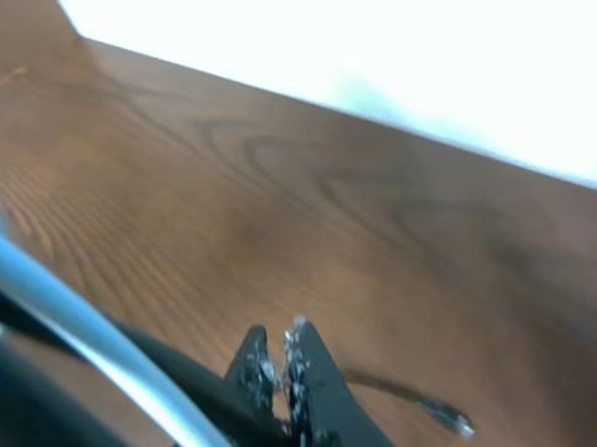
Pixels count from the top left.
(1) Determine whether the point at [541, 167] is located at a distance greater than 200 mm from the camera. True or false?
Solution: true
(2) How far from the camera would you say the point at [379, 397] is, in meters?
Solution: 0.298 m
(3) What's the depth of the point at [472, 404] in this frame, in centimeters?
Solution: 28.5 cm
